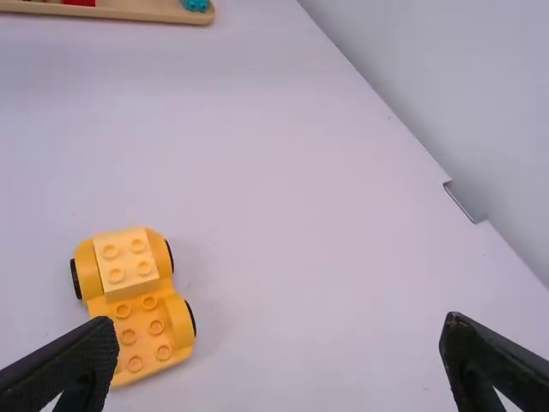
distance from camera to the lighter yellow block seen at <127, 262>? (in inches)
8.0 in
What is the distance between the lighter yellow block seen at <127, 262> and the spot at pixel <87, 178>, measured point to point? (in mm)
107 mm
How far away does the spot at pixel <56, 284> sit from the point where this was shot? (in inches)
8.7 in
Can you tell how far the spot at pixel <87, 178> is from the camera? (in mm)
271 mm
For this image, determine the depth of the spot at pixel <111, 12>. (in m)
0.389 m
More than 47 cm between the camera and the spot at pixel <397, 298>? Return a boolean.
false
